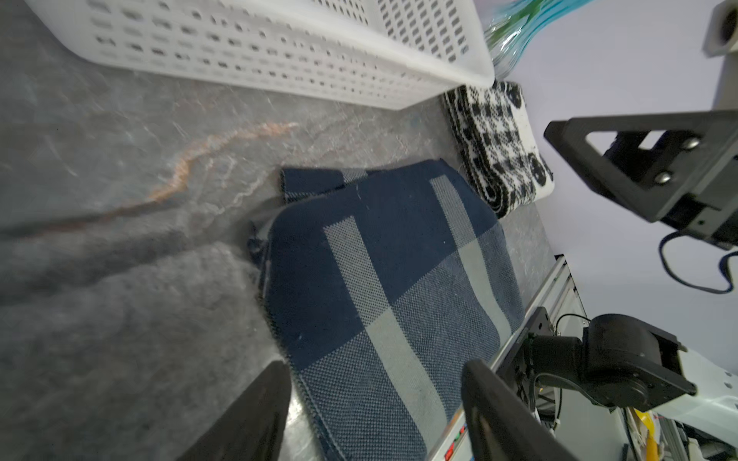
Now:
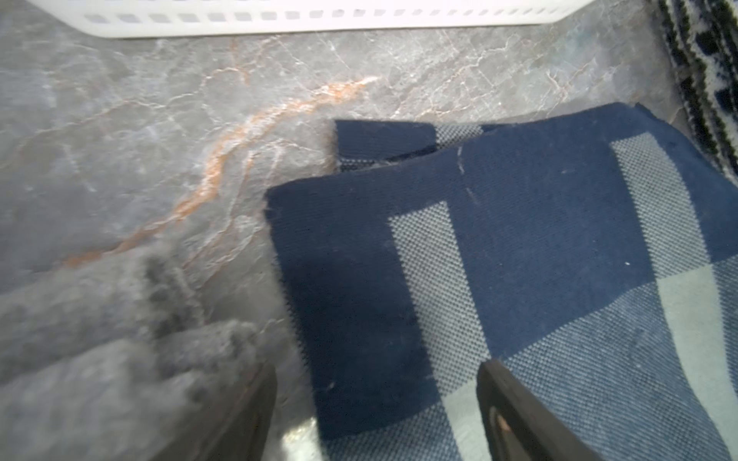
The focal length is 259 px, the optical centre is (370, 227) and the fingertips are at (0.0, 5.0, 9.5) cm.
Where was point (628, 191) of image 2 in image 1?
[439, 205]
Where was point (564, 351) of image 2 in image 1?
[422, 292]
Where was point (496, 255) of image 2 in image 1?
[383, 244]
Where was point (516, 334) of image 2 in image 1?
[398, 286]
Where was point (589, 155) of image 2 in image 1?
[421, 187]
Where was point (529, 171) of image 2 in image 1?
[394, 197]
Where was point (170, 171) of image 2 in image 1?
[146, 167]
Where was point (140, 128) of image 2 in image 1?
[120, 132]
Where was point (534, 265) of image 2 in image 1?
[402, 248]
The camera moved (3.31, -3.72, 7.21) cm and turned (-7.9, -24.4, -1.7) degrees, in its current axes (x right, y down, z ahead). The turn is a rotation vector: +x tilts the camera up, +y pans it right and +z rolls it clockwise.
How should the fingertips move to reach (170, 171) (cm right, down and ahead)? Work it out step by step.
In image 1: (146, 167)
Lens distortion: small
Without the rotation = (146, 167) rotated by (7.9, 24.4, 1.7) degrees = (291, 141)
Disparity in x = 291 − 170 = 121 px
Pixels from centre = 291 − 370 = -79 px
Depth = (focal length × move right − pixels from centre × move ahead) ÷ disparity = (259 × 3.31 − (-79) × 7.21) ÷ 121 = (857.29 − (-569.59)) ÷ 121 = 1426.88 ÷ 121 = 11.8 cm
Right of the camera ≈ -9.1 cm
Down from the camera ≈ -2.4 cm
From the fingertips = (right, down, depth) − fingertips = (-9.1, -2.4, 11.8) − (0.0, 5.0, 9.5) = (-9.1, -7.4, 2.3) cm
Would the fingertips close on that exact spot? no
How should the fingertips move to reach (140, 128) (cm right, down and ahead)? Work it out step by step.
In image 1: (120, 132)
Lens distortion: small
Without the rotation = (120, 132) rotated by (7.9, 24.4, 1.7) degrees = (273, 114)
Disparity in x = 273 − 140 = 133 px
Pixels from centre = 273 − 370 = -97 px
Depth = (focal length × move right − pixels from centre × move ahead) ÷ disparity = (259 × 3.31 − (-97) × 7.21) ÷ 133 = (857.29 − (-699.37)) ÷ 133 = 1556.66 ÷ 133 = 11.7 cm
Right of the camera ≈ -10.4 cm
Down from the camera ≈ -4.2 cm
From the fingertips = (right, down, depth) − fingertips = (-10.4, -4.2, 11.7) − (0.0, 5.0, 9.5) = (-10.4, -9.2, 2.2) cm
Would the fingertips close on that exact spot? no
